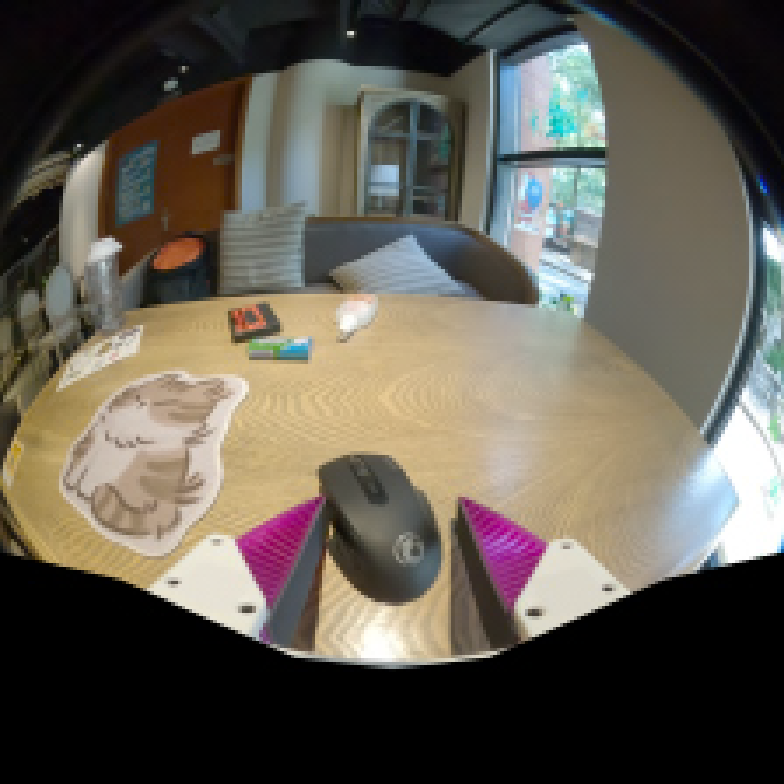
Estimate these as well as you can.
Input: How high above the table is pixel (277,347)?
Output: About 1.7 centimetres
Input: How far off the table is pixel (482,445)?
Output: About 0.0 centimetres
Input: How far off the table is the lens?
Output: About 19.5 centimetres
